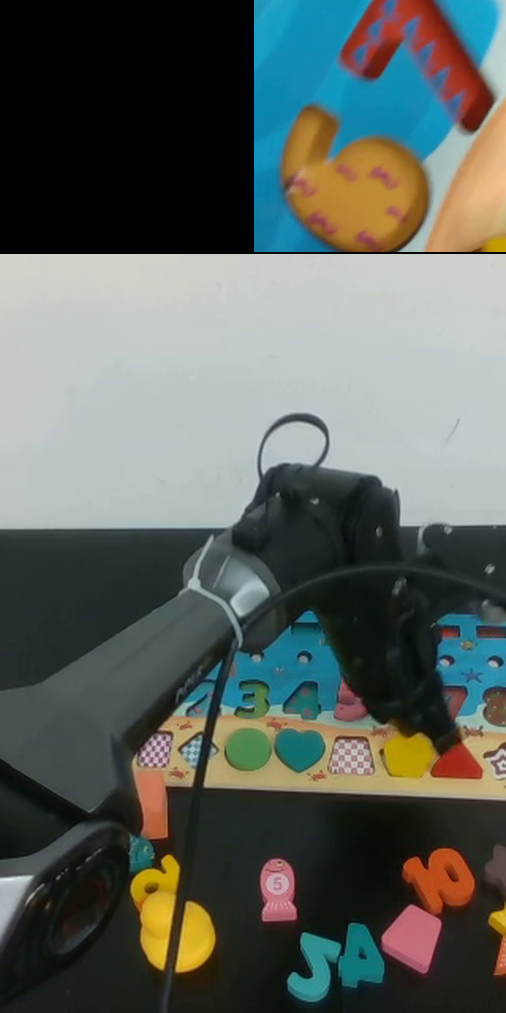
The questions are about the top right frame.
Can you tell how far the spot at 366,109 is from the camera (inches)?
6.2 in
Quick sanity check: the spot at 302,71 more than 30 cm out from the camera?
No
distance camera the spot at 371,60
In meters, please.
0.160 m
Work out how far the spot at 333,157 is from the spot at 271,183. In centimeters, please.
1.7 cm
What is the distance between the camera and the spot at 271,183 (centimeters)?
15.6 cm
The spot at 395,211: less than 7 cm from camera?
No
